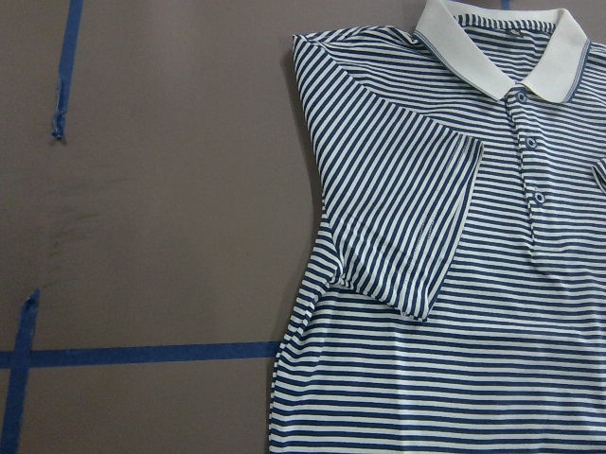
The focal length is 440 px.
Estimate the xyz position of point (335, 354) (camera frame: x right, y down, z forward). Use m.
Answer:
(0.021, 0.083, 0.294)

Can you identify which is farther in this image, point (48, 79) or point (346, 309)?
point (48, 79)

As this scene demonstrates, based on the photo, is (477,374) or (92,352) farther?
(477,374)

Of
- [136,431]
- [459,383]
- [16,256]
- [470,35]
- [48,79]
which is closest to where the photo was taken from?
[136,431]

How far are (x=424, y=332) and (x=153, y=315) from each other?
0.184 meters

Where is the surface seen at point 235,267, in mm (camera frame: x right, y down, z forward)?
(-47, 26, 304)

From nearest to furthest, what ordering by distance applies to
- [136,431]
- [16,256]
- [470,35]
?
[136,431] < [16,256] < [470,35]

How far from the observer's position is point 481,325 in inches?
12.51

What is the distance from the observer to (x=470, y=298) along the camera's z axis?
32.4 cm

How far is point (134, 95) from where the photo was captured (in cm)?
33.5

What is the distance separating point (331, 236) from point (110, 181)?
16.0cm

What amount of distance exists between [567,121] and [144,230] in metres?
0.387

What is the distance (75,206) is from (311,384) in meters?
0.197

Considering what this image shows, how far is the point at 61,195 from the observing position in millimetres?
299

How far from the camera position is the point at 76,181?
30.4cm

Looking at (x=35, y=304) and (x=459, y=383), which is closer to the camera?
(x=35, y=304)

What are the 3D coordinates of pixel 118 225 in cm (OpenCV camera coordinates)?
(-12.5, -0.3, 29.9)

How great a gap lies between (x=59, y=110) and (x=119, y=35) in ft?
0.266

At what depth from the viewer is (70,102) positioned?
0.323 m

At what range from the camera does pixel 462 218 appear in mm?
342

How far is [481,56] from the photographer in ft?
1.344

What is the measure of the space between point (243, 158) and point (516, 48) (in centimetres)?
30.3

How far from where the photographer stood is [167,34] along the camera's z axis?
35.9 cm
